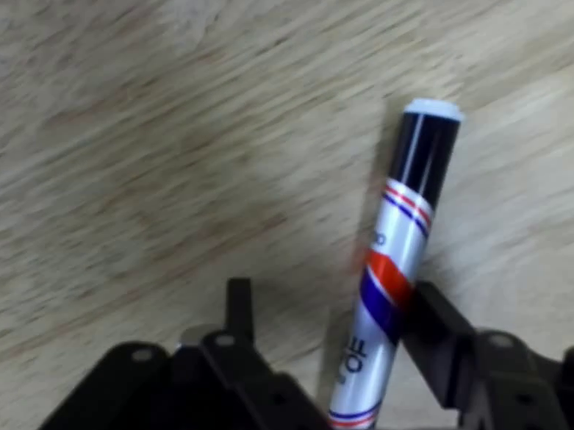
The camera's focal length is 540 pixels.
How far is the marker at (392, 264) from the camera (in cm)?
15.3
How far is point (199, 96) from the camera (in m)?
0.157
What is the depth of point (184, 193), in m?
0.163
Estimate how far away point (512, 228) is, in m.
0.168
